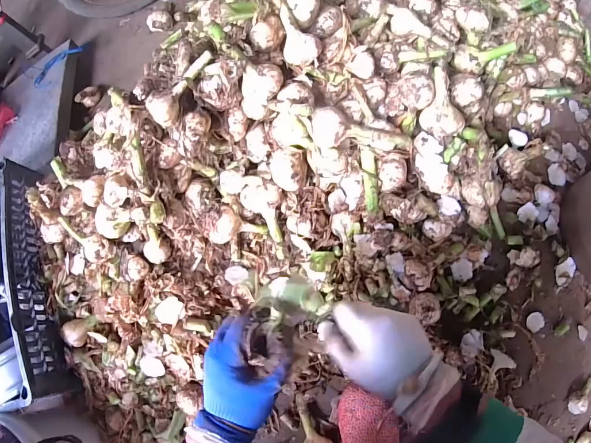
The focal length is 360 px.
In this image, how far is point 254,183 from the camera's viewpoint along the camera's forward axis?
0.499 metres

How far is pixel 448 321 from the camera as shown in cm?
52.5

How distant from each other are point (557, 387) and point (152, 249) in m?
0.750

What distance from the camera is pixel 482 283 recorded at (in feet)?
1.720

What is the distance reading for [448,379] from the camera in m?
0.285

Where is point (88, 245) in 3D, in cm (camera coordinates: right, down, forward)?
(-32.3, 2.8, 48.7)

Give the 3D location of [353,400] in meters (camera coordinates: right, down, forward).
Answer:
(0.089, 0.269, 0.482)

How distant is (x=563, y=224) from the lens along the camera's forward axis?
0.525 m

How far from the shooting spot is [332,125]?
417 millimetres

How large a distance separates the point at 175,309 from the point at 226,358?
0.240m

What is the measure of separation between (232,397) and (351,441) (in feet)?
0.943

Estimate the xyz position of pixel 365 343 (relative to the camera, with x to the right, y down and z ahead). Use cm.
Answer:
(6.6, 11.3, 31.4)

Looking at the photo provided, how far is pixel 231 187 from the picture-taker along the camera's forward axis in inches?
20.20

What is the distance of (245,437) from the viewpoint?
10.97 inches

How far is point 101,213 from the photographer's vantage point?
48.1 centimetres

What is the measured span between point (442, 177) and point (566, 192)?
1.027 feet

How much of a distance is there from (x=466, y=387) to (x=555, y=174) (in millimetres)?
504
